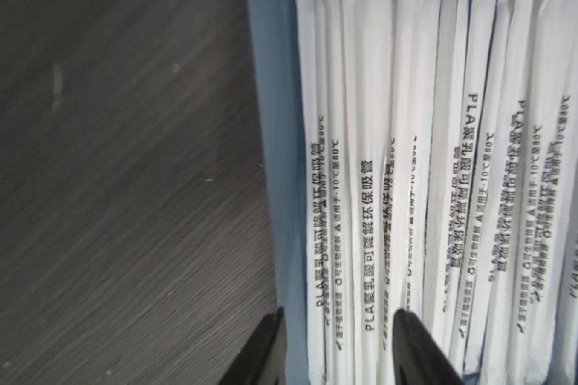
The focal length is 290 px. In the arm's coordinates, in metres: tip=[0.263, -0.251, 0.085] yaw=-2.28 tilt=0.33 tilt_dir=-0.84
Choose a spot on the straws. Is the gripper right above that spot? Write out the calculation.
Straws: pixel (449, 145)
Where the gripper would land: (327, 258)
Gap right in the image ≈ 0.064 m
Gap up in the image ≈ 0.055 m
Image right, in the arm's axes = (cos(yaw), sin(yaw)) = (cos(-2.28), sin(-2.28)) = (-0.651, -0.759)
Image up, in the arm's axes = (-sin(yaw), cos(yaw)) = (0.759, -0.651)
Move = gap right × image right + gap up × image up = 0.064 × (-0.651, -0.759) + 0.055 × (0.759, -0.651) = (0.000, -0.084) m
Target = tip + move = (0.263, -0.251) + (0.000, -0.084) = (0.263, -0.335) m
Distance to move = √(0.000² + (-0.084)²) = 0.084 m
Lined up (within 0.02 m)? 0.084 ≥ 0.02, so no
